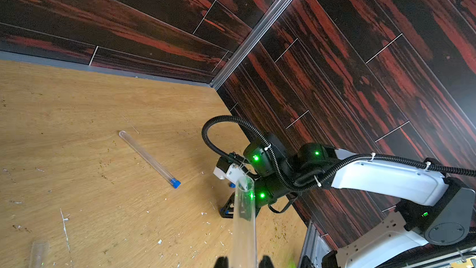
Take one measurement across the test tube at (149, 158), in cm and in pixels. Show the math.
True span ~ 16.5 cm
Edges: (120, 131), (178, 186)
Span in pixels = sqrt((178 - 120)**2 + (186 - 131)**2) = 80 px
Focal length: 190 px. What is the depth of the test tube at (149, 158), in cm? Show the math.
Depth = focal length * true span / span in pixels = 190 * 16.5 / 80 = 39.2 cm
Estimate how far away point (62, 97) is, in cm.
35.8
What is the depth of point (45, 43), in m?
0.353
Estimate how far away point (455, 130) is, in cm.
57.6
